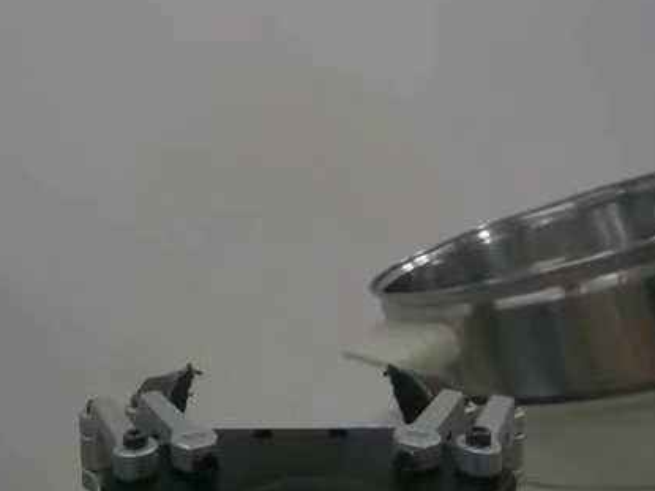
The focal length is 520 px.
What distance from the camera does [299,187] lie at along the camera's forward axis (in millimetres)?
686

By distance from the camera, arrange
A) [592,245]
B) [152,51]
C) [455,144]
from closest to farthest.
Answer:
1. [592,245]
2. [152,51]
3. [455,144]

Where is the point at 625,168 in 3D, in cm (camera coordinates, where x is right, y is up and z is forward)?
(43.6, 11.3, 83.0)

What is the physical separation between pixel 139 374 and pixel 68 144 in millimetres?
299

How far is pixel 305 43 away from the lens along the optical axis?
67.4 cm

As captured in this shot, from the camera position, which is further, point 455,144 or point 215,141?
point 455,144

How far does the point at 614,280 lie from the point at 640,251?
0.017 m

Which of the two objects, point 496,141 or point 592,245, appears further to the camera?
point 496,141

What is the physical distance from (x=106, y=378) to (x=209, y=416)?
0.463 feet

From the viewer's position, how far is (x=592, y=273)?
27.4 centimetres

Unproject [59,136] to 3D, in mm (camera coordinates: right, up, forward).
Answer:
(-324, 132, 596)

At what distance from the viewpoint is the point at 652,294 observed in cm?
26.9

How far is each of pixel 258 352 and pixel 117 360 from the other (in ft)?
0.593

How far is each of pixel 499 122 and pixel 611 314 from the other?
0.550 metres

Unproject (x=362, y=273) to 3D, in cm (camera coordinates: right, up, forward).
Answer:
(4.4, -3.9, 71.7)

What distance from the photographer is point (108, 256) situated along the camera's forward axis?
622 millimetres

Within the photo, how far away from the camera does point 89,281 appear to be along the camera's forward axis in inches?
24.28

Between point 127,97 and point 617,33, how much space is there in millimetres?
709

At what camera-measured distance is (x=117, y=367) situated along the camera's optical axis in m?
0.629

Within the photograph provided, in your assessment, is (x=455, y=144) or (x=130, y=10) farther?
(x=455, y=144)

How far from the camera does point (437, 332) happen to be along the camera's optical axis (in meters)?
0.328

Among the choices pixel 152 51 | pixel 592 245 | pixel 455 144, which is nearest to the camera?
pixel 592 245

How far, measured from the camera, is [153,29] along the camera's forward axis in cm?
61.8
